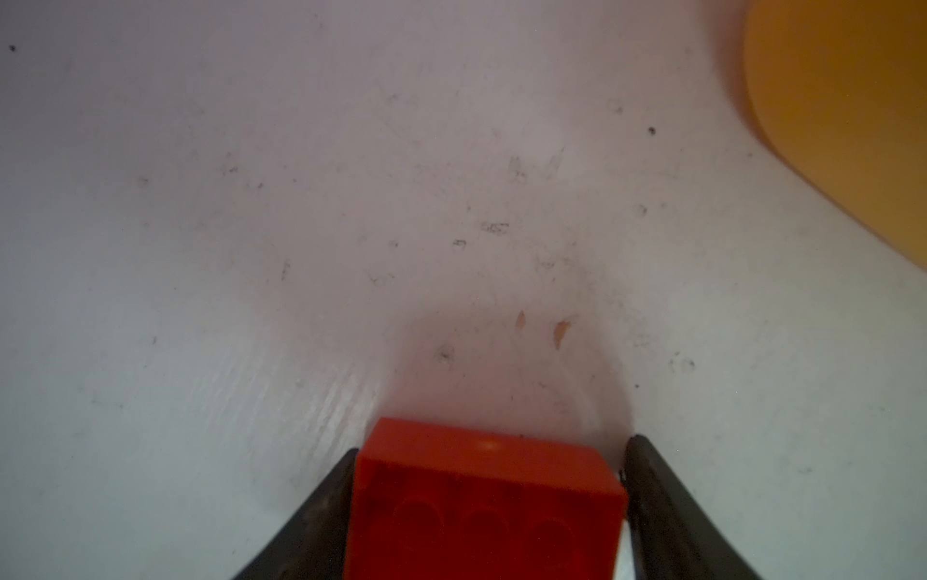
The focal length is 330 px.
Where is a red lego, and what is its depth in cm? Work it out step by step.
Location: (471, 504)
Edges: (352, 497), (620, 527)
Size in pixels = √((620 − 352)² + (527 − 497)²) = 270 px
Physical size ≈ 5.9 cm
Distance from the camera = focal length × physical size ÷ size in pixels = 330 × 5.9 ÷ 270 = 7.2 cm
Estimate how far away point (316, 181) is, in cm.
9.4
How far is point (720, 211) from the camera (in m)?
0.09
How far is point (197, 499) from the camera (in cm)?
9.9
